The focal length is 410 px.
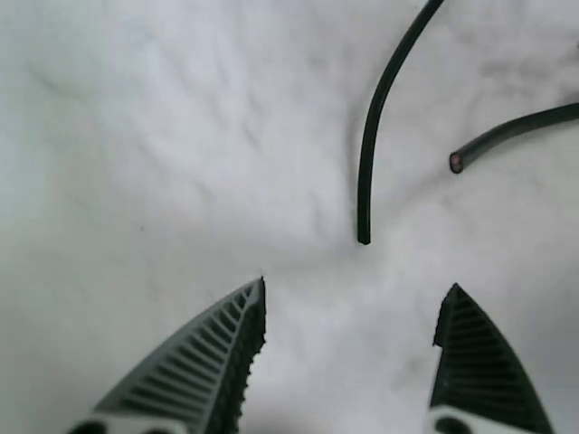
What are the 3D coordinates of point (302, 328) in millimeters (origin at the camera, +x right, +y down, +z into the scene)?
(5, 43, 157)

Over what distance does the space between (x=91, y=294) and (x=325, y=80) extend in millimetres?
125

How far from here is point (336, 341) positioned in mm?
155

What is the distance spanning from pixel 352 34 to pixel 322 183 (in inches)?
2.09

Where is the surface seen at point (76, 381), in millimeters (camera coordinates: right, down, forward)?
(-90, 69, 172)

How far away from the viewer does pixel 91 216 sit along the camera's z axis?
164 mm

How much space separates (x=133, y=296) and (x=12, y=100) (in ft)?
0.302

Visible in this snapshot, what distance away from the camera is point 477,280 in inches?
5.77

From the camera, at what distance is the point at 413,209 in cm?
14.7

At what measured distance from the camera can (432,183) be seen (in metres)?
0.145

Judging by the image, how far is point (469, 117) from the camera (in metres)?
0.141

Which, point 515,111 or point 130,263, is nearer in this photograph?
point 515,111

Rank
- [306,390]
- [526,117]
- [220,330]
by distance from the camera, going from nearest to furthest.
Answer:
[220,330]
[526,117]
[306,390]

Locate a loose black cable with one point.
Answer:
(375,117)

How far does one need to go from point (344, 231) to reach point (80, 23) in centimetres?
12.8

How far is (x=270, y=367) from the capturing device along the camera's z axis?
0.160 meters

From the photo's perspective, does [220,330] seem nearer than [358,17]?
Yes

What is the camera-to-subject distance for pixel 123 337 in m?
0.167
